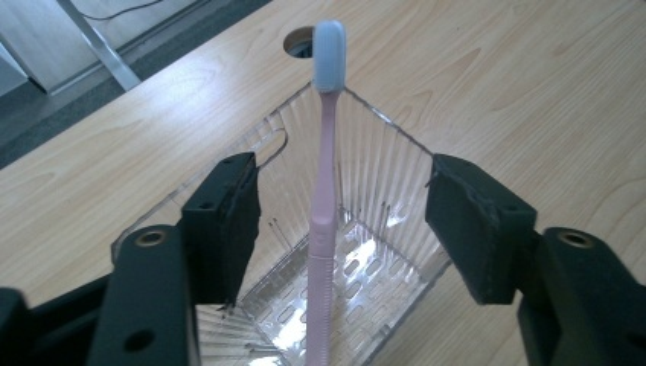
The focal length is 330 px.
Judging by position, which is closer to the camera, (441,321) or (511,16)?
(441,321)

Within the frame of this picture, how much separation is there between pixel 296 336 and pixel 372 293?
0.05 m

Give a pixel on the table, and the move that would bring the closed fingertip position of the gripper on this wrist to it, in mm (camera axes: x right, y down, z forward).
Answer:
[535, 84], offset (175, -79, 171)

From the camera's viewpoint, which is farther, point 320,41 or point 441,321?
point 441,321

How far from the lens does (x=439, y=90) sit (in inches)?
11.25

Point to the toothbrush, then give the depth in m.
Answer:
(328, 174), 0.144 m

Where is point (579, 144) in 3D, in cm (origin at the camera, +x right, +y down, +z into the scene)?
(19.3, -2.9, 24.7)

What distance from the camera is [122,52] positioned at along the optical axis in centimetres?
130.3

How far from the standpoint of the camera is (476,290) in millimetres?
86

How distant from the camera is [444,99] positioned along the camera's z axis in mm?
280

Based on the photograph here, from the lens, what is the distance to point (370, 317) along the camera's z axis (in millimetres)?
202

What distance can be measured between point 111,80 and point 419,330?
1425 millimetres

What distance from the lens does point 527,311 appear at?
2.91 inches

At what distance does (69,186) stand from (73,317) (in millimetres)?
262

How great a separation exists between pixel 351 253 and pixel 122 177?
199 mm

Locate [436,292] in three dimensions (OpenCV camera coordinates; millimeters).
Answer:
(71, 68, 206)

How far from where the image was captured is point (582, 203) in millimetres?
224

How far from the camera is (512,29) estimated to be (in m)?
0.31

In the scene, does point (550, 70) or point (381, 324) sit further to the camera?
point (550, 70)

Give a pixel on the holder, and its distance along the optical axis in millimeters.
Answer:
[381,153], 152 millimeters
